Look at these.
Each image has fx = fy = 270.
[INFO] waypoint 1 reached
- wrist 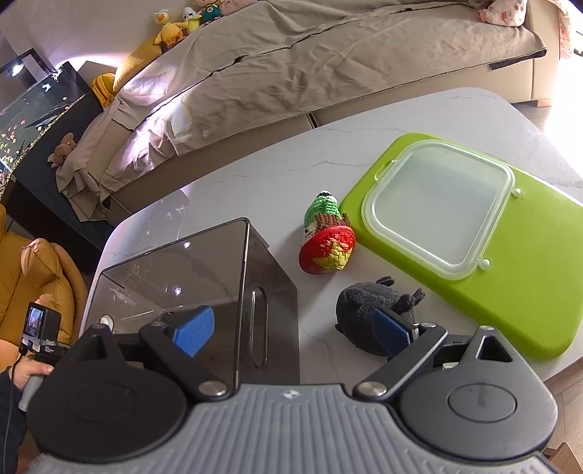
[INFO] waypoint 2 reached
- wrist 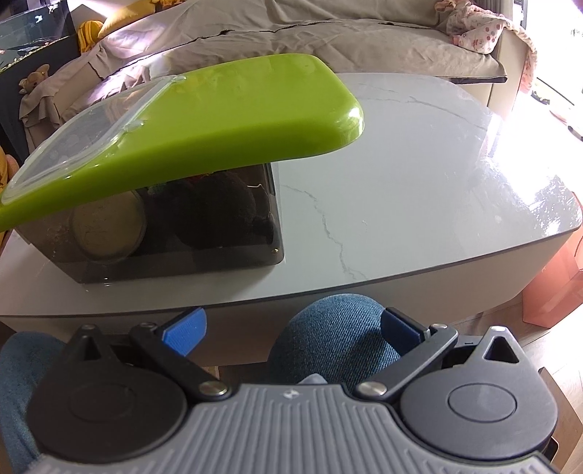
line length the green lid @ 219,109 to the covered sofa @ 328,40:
987 mm
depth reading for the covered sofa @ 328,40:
818 mm
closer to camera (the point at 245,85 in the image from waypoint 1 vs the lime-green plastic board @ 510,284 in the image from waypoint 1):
the lime-green plastic board @ 510,284 in the image from waypoint 1
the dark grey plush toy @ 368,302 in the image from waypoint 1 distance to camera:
250 mm
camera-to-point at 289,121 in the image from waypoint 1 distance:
933 mm
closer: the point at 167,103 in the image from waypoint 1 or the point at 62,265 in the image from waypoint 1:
the point at 62,265 in the image from waypoint 1
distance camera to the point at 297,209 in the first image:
451 mm
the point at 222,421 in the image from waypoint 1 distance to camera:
46 mm
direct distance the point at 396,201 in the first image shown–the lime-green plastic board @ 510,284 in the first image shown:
189 mm
